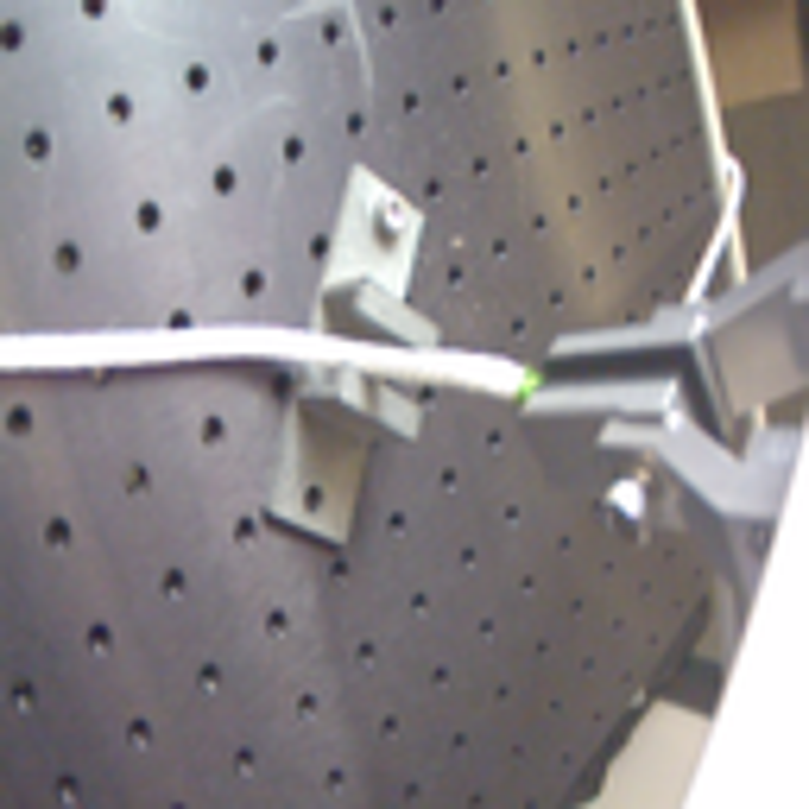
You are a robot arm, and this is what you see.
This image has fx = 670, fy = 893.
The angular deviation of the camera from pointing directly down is 36 deg.
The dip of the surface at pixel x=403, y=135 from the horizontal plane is 0 deg.
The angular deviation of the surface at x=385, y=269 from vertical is 88 deg.
